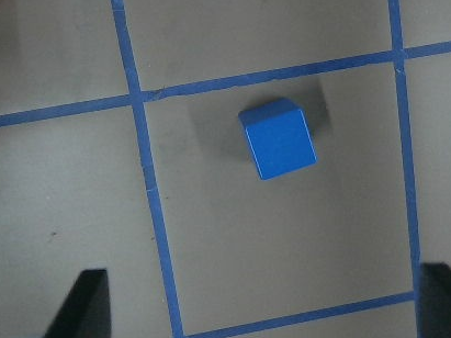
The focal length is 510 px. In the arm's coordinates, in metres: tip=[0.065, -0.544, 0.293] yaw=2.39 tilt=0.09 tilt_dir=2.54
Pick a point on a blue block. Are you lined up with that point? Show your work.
Blue block: pixel (275, 126)
Where the gripper would land: (207, 127)
Error right in the picture ≈ 0.053 m
Error up in the picture ≈ 0.007 m
Picture right, in the arm's axes = (cos(yaw), sin(yaw)) = (cos(2.39), sin(2.39)) = (-0.731, 0.683)
Picture up, in the arm's axes = (-sin(yaw), cos(yaw)) = (-0.683, -0.731)
Move = error right * picture right + error up * picture up = 0.053 * (-0.731, 0.683) + 0.007 * (-0.683, -0.731) = (-0.044, 0.031) m
Goal = tip + move = (0.065, -0.544) + (-0.044, 0.031) = (0.021, -0.513) m
Distance to move = sqrt((-0.044)^2 + 0.031^2) = 0.054 m
Lined up (within 0.02 m)? 0.054 >= 0.02, so no
